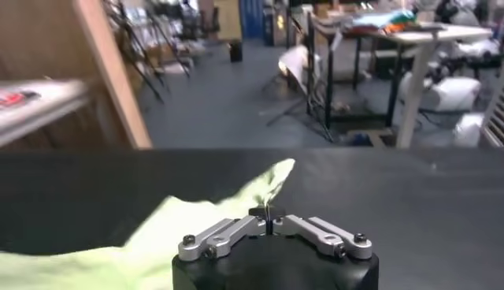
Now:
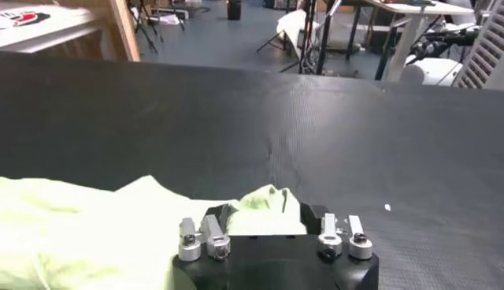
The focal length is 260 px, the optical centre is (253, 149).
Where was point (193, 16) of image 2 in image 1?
[197, 63]
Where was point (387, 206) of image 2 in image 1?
out of view
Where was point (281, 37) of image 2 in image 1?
[284, 73]
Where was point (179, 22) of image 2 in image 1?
[184, 70]
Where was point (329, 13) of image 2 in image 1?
[331, 48]
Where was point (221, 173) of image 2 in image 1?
out of view
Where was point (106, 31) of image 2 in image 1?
[102, 99]
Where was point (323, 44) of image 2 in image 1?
[329, 80]
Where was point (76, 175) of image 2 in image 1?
out of view
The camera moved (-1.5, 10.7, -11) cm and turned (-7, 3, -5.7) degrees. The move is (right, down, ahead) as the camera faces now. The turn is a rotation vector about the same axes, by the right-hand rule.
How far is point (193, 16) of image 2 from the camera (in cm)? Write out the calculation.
Same point in image 1: (197, 63)
Lens distortion: small
Corrected for the turn = (197, 63) rotated by (7, -3, 5.7) degrees = (190, 18)
Shift in x = 190 − 193 = -3 px, too small to triangulate
Estimated depth ≈ 480.4 cm
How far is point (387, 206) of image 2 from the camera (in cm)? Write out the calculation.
Same point in image 1: out of view, so can't triangulate
Estimated depth ≈ 24.4 cm
